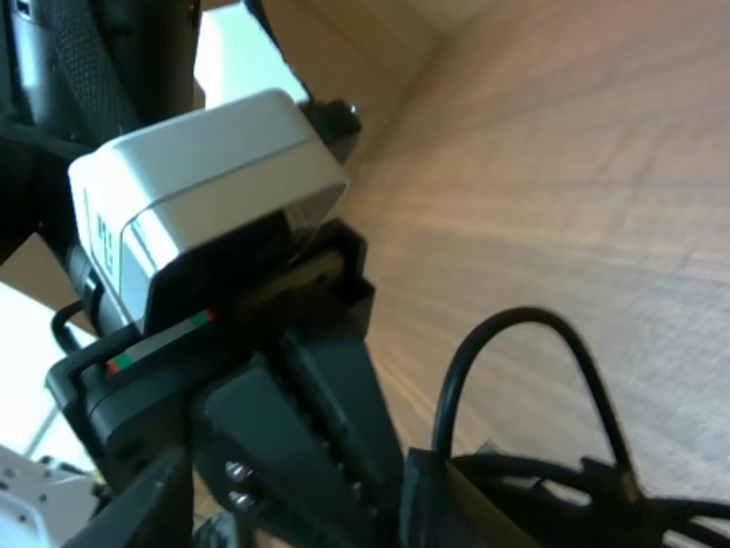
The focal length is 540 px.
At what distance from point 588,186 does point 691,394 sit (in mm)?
180

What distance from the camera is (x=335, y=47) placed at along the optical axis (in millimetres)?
912

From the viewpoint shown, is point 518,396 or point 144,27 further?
point 518,396

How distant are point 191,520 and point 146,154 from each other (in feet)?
0.205

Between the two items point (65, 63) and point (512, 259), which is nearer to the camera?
point (65, 63)

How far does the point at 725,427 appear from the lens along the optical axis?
0.757ft

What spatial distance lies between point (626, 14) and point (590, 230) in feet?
0.764

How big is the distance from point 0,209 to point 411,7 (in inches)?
34.46

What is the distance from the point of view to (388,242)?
0.640 metres

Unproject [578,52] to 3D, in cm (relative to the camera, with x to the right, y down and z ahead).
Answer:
(19.1, -20.1, 50.7)

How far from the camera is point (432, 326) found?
45.3cm

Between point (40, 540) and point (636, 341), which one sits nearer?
point (636, 341)

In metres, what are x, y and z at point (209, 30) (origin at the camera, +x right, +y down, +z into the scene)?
(-0.034, -0.053, 0.114)

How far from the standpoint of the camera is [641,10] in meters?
0.458

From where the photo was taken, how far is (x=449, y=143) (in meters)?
0.650

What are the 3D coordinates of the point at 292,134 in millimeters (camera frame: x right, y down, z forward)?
(-13, -24, 93)

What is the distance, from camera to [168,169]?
8.1 centimetres

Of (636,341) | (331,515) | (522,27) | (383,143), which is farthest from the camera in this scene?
(383,143)

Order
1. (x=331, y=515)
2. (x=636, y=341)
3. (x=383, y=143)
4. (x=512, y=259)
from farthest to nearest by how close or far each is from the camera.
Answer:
(x=383, y=143) → (x=512, y=259) → (x=636, y=341) → (x=331, y=515)

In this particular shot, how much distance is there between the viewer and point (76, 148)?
16.4 cm

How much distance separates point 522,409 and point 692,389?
0.309ft

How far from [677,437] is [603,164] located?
20.6 cm

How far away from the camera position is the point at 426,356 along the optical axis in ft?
1.440
